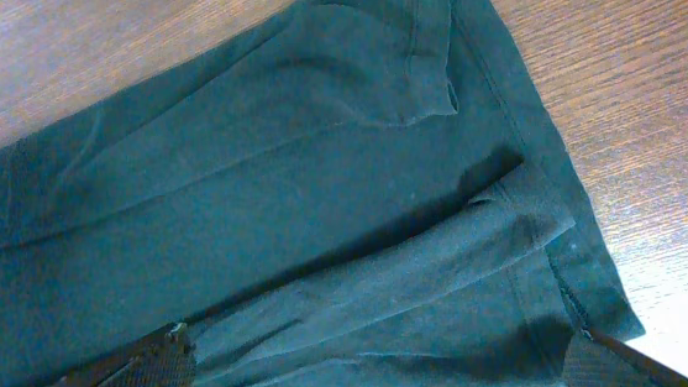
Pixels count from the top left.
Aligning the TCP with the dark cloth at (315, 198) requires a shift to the left.
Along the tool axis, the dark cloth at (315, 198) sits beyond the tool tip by 17.1cm.
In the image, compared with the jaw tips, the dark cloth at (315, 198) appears higher.
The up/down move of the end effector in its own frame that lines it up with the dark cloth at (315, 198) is 3.9cm down.
